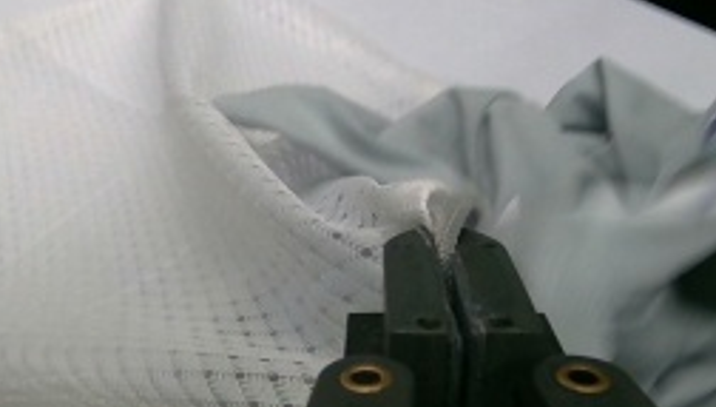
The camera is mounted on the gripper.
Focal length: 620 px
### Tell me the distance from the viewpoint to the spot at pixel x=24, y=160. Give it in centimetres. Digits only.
26.3

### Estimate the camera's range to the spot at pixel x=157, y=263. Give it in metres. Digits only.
0.222

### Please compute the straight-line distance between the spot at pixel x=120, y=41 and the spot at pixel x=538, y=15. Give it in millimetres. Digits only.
234

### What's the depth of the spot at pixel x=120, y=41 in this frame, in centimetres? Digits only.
32.4

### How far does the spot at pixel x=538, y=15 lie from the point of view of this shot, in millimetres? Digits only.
369

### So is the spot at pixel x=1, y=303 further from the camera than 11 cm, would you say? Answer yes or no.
yes

